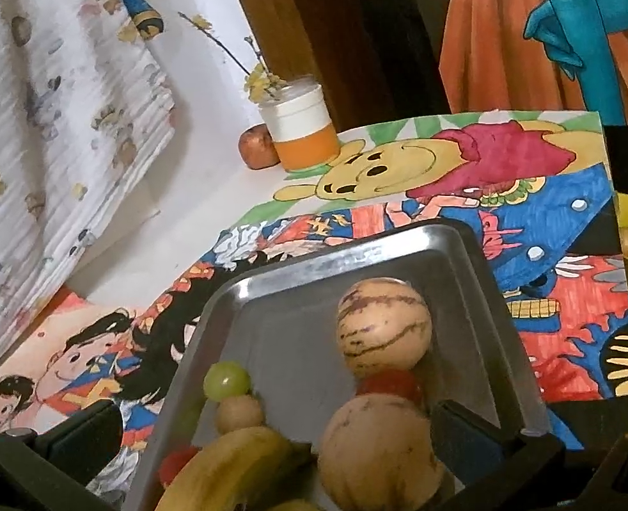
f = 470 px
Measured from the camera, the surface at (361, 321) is 224 mm away.
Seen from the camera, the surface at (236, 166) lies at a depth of 680 mm.
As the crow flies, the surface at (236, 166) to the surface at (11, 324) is 391 mm.
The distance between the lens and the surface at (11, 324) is 387 mm.
